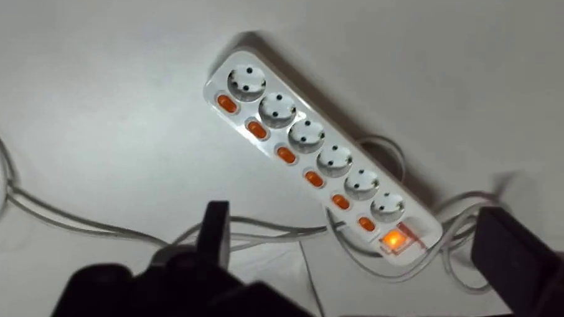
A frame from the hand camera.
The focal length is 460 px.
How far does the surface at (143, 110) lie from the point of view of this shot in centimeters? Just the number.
51.4
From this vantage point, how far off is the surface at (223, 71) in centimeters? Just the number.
45.9
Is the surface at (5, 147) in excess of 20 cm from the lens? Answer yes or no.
Yes.
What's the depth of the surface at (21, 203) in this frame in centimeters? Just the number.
55.2
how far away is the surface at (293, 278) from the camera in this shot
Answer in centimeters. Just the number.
61.0
